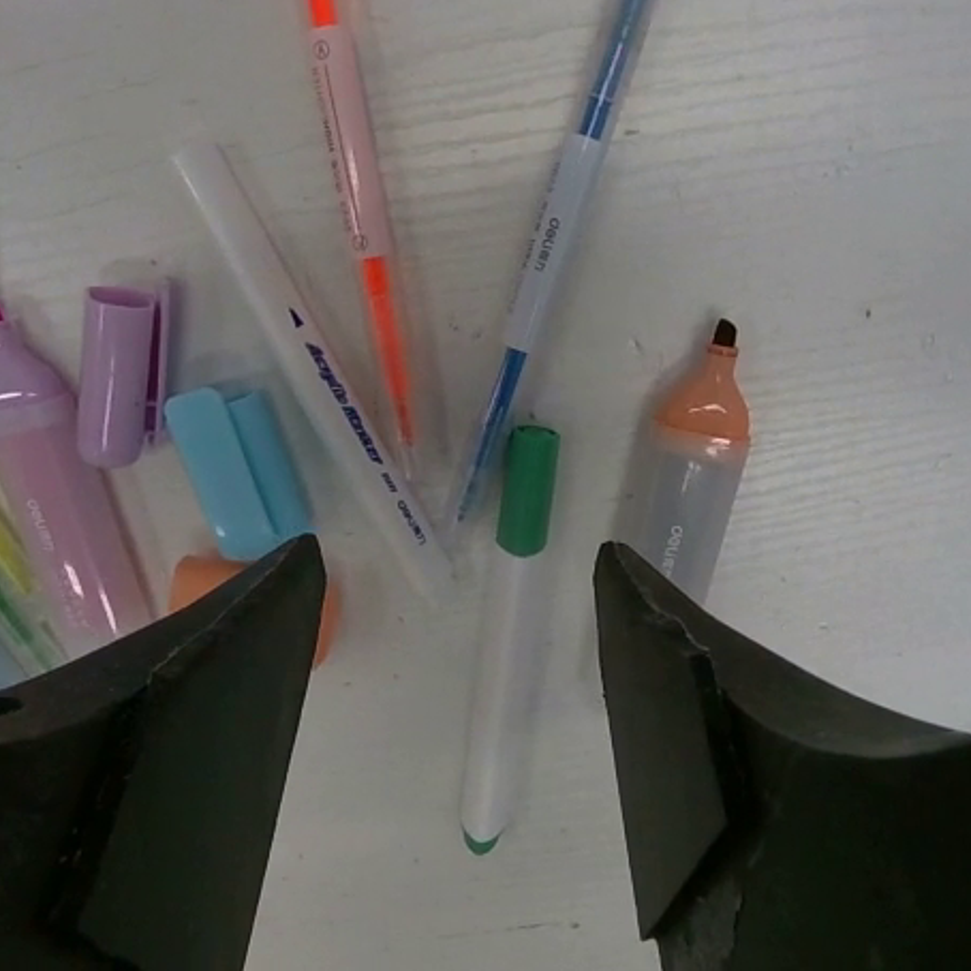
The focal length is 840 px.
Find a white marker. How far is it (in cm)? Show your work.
Position in the image: (317, 381)
Opposite edges: (187, 148), (440, 592)
Size in pixels = √((440 - 187)² + (592 - 148)²) = 511 px
Actual size ≈ 12.0 cm
Depth = focal length × actual size / size in pixels = 840 × 12.0 / 511 = 19.7 cm
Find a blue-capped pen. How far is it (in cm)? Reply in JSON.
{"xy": [584, 148], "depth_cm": 18.0}
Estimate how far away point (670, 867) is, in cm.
9.2
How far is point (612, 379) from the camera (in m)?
0.202
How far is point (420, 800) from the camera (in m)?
0.241
